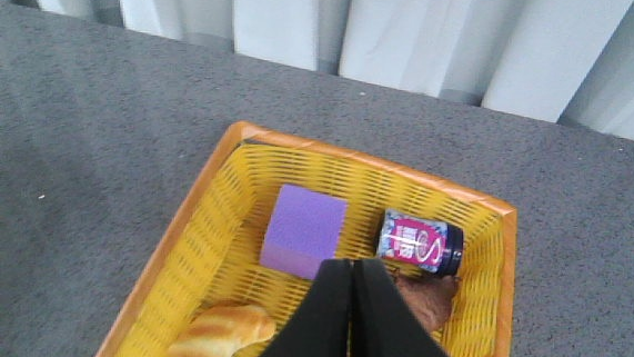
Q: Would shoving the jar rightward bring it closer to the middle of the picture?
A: no
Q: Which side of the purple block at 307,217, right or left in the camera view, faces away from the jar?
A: left
